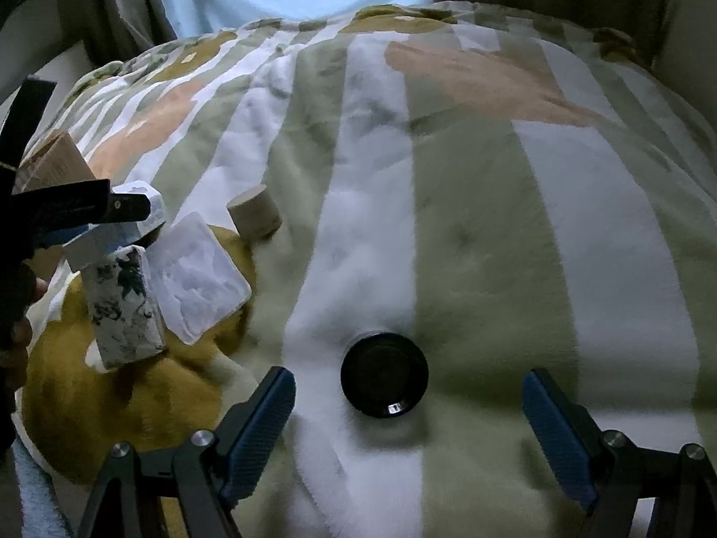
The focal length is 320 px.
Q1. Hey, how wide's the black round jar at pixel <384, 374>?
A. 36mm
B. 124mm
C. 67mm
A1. A

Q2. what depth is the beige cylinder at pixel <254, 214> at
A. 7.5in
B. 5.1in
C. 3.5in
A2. A

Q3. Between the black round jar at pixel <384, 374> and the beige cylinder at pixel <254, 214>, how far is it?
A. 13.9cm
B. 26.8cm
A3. A

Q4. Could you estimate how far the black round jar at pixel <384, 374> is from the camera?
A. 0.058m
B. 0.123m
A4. B

